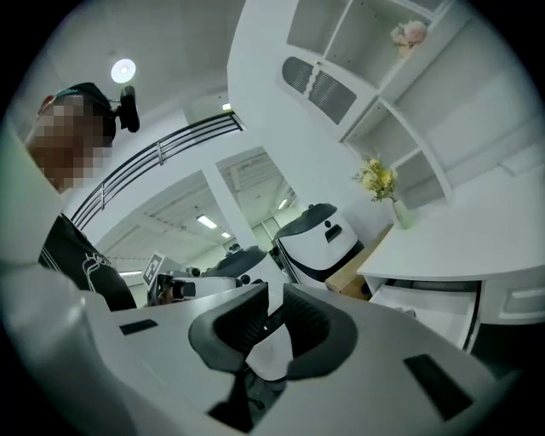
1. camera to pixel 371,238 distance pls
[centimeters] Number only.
100.1
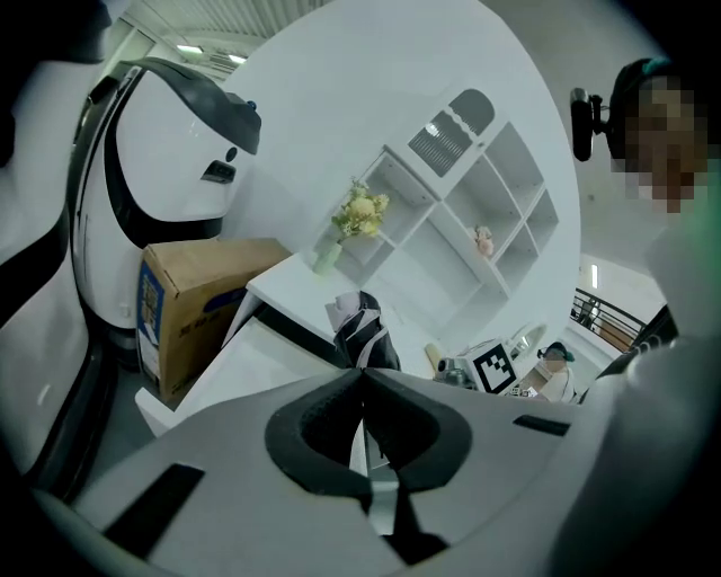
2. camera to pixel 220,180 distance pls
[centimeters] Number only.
44.8
